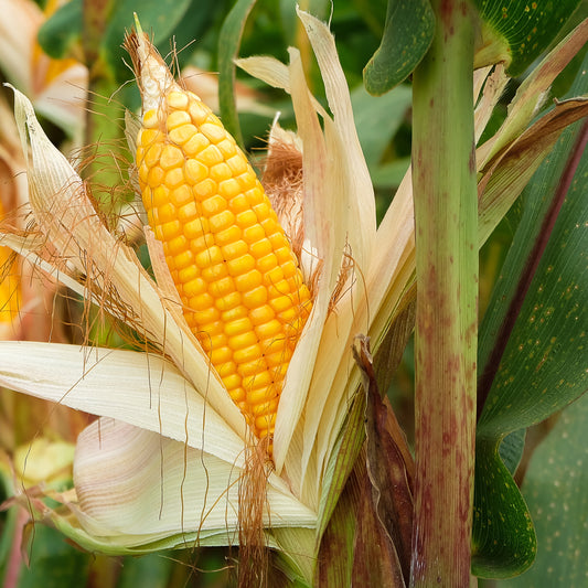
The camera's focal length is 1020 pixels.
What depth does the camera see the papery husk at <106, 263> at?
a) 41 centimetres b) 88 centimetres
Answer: a) 41 centimetres
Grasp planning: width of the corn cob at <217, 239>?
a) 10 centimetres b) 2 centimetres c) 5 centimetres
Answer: c) 5 centimetres
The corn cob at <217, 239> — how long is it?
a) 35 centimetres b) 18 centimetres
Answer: b) 18 centimetres
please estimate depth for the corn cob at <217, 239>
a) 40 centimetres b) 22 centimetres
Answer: a) 40 centimetres
